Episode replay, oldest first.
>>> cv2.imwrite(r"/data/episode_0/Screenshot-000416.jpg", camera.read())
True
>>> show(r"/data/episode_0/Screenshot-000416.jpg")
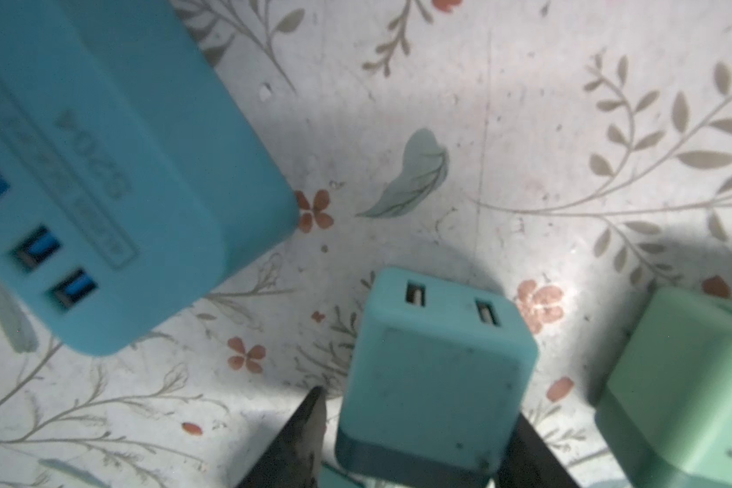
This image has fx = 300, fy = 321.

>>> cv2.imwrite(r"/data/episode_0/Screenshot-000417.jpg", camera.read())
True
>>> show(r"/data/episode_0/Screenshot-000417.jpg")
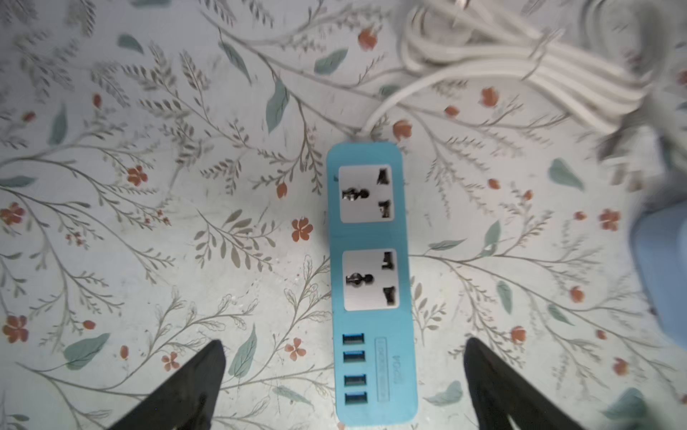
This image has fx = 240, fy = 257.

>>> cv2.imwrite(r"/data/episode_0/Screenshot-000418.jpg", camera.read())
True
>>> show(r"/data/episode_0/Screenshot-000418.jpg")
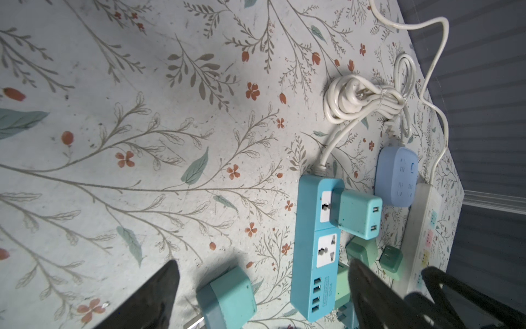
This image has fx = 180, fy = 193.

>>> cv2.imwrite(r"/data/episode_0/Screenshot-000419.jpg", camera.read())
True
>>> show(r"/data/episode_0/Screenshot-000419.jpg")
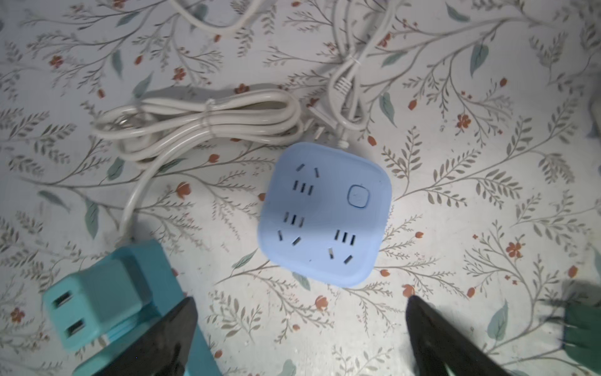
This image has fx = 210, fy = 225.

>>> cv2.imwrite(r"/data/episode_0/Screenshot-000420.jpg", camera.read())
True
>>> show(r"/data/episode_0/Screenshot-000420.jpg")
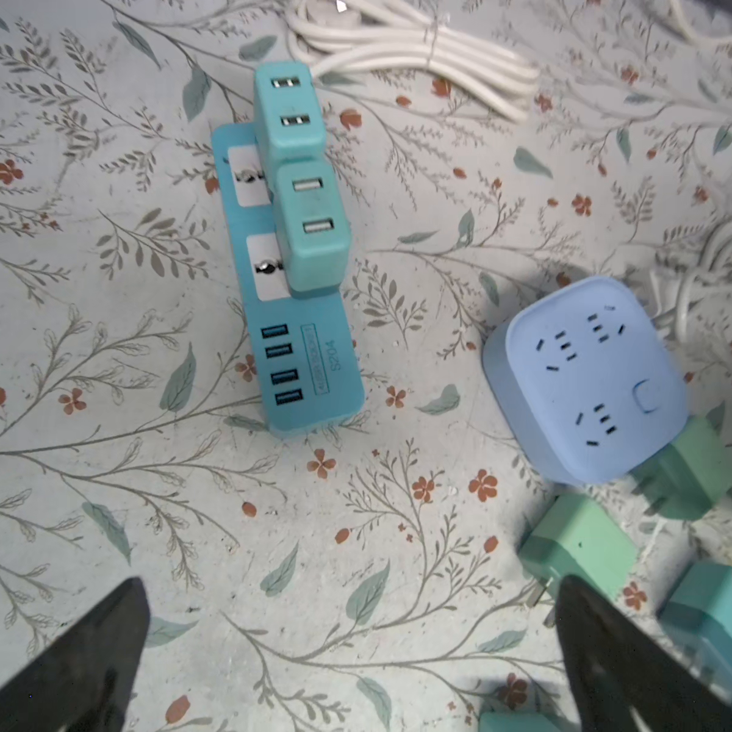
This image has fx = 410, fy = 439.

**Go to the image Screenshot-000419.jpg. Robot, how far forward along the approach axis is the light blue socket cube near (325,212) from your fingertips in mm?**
~81mm

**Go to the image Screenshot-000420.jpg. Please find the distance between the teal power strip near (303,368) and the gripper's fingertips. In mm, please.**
~119mm

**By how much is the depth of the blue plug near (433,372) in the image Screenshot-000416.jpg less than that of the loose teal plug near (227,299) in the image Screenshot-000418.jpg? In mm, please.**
97mm

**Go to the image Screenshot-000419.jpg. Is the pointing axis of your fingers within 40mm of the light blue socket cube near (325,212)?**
yes

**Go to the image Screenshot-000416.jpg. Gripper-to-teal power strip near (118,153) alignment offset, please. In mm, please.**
left by 49mm; up by 76mm

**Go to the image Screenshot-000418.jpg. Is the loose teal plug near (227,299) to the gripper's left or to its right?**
left

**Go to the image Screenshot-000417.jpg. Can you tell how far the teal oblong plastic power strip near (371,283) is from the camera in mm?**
~147mm

